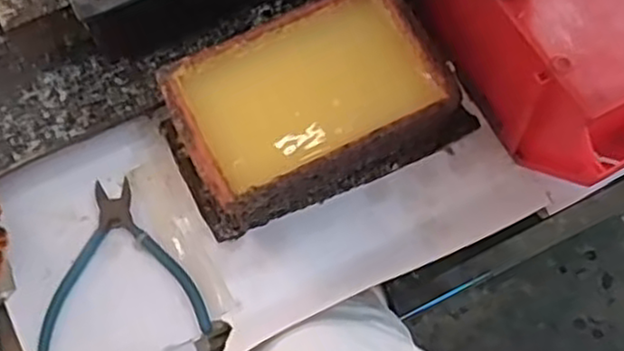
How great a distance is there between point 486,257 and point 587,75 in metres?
0.77

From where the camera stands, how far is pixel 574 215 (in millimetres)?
1269

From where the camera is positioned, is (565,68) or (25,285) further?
(25,285)

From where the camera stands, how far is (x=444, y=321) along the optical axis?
1.35m

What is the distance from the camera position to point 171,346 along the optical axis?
1.785 ft

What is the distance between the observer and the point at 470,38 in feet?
1.91

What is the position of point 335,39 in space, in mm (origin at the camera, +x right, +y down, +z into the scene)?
(19, -108, 577)

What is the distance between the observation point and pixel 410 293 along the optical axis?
1.23 m

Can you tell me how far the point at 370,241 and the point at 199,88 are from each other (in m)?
0.18

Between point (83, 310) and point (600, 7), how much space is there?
43.6 cm

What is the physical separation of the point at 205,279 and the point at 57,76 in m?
0.23

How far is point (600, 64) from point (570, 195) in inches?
4.31

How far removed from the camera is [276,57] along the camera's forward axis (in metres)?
0.57

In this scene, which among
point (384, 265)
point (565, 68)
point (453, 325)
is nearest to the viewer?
point (565, 68)

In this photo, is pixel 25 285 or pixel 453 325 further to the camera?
pixel 453 325

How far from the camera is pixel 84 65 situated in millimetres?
641

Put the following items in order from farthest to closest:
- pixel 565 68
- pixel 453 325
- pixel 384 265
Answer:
pixel 453 325 > pixel 384 265 > pixel 565 68

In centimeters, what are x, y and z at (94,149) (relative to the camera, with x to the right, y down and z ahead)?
(-18.1, -2.1, 60.5)

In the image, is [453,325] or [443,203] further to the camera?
[453,325]

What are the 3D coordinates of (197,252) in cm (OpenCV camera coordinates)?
(-9.0, 6.1, 56.8)

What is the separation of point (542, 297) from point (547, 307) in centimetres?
2.1

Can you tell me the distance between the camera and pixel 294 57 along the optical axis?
0.57 metres

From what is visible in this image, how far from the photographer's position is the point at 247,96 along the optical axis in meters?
0.56
